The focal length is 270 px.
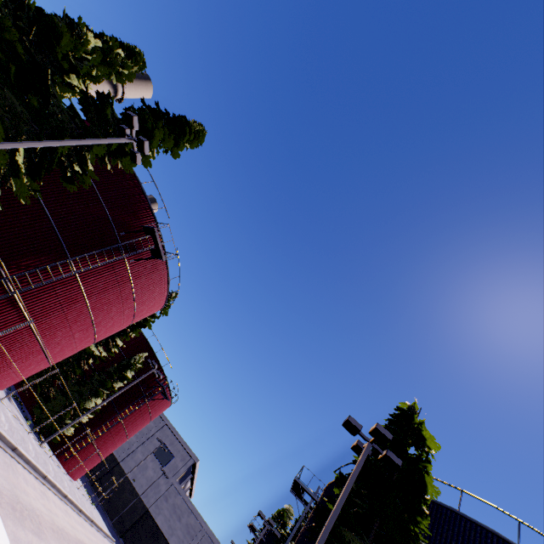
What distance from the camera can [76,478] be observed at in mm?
30531

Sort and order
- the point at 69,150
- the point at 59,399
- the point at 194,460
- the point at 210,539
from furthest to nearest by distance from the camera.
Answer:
the point at 194,460
the point at 210,539
the point at 59,399
the point at 69,150

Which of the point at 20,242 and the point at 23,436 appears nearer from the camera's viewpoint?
the point at 20,242

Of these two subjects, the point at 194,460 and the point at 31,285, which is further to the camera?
the point at 194,460

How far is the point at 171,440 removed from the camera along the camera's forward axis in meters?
57.4

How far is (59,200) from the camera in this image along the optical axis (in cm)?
1677

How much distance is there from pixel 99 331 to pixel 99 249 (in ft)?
24.1

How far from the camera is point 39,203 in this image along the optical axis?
16.1 metres

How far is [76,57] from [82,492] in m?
41.1

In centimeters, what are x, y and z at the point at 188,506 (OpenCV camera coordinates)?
(-1539, 4305, 5000)

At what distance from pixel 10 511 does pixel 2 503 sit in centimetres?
55

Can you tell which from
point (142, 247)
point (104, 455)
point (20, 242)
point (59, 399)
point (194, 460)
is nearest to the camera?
point (20, 242)

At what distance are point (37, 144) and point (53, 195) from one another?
6.31 meters

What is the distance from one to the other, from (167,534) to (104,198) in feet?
191

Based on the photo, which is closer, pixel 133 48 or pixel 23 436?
pixel 23 436

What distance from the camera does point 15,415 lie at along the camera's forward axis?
1903 cm

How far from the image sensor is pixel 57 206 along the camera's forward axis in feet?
54.5

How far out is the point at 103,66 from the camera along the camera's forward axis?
17.4m

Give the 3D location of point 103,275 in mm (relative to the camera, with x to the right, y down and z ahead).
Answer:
(-11611, 263, 18719)

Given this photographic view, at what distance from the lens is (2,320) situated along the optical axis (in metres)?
15.3

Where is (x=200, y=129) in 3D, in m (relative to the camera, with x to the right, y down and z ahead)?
(-5.33, -10.58, 20.20)

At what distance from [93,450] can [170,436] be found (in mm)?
31874

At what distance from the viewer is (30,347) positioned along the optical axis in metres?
17.2
